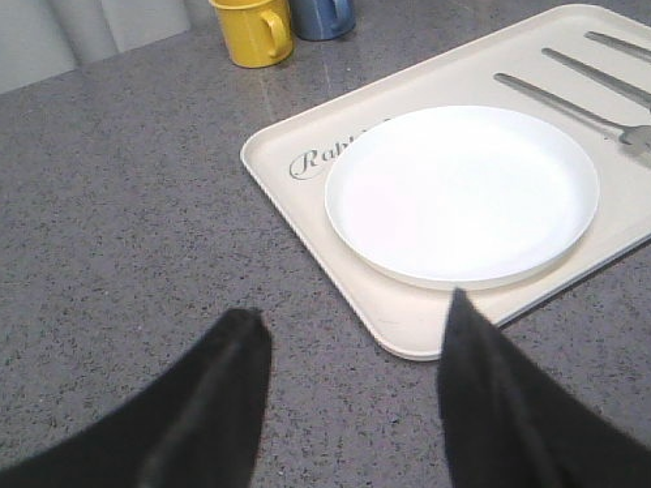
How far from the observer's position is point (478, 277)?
0.388m

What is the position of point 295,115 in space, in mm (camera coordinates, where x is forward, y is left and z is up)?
(530, 25, 107)

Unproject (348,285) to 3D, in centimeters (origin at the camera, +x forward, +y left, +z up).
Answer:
(40.3, -1.5, -2.6)

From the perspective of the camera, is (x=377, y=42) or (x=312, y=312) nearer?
(x=312, y=312)

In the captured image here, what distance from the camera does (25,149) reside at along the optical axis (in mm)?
584

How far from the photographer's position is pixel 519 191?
1.433 feet

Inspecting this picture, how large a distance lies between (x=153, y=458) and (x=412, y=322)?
30.9 cm

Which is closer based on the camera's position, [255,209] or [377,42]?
[255,209]

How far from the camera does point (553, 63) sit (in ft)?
1.808

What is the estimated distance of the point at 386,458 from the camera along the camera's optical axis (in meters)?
0.323

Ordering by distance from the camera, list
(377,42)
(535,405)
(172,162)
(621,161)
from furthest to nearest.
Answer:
(377,42), (172,162), (621,161), (535,405)

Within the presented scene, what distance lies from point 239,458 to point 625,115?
47.2 centimetres

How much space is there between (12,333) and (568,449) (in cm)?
41.8

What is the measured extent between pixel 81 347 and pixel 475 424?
1.156 feet

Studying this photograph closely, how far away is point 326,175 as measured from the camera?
48.6cm

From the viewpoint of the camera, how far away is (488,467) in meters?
0.095

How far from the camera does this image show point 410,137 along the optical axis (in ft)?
1.618

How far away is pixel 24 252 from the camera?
481mm

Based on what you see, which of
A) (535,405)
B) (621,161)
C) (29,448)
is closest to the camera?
(535,405)

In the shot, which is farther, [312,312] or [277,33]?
[277,33]

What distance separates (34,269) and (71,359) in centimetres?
9.8

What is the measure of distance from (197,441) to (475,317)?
0.171 ft

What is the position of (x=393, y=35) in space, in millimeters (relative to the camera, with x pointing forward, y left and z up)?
(635, -68, 210)
